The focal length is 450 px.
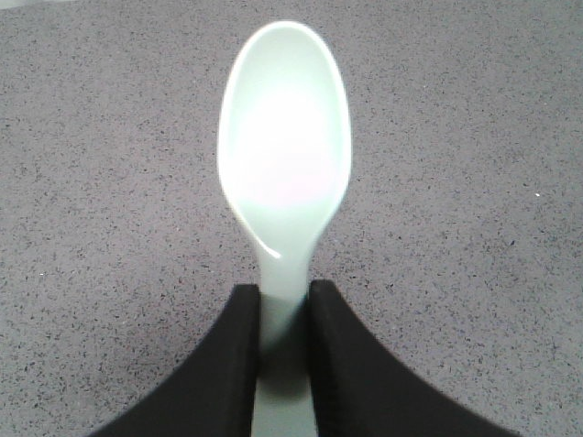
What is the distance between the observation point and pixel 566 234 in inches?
17.59

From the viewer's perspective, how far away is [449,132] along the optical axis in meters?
0.487

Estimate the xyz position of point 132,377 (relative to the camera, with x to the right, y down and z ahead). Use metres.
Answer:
(-0.122, 0.122, 0.355)

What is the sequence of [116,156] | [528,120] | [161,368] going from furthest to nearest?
[528,120] → [116,156] → [161,368]

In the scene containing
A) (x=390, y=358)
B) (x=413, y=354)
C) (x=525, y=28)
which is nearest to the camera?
(x=390, y=358)

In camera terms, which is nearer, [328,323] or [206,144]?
[328,323]

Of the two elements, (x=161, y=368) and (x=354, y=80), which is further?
(x=354, y=80)

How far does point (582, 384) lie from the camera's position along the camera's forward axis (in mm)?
389

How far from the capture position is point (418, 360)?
0.384 meters

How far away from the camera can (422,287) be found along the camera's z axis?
1.347ft

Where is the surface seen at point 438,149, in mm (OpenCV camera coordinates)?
(153, -72, 476)

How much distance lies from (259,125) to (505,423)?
355 millimetres

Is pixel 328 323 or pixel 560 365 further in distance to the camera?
pixel 560 365

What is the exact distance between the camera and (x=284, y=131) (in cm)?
12.4

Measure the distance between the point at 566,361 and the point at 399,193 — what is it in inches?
7.79

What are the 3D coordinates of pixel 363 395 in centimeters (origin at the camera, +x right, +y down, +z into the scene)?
(1.1, 2.7, 7.1)

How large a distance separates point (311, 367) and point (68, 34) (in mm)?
515

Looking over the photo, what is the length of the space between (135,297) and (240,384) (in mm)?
329

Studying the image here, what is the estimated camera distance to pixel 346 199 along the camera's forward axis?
17.33 inches

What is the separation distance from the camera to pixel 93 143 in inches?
17.25

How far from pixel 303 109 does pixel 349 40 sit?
448 millimetres

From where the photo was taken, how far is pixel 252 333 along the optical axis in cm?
9.9

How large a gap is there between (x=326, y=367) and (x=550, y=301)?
0.395 m
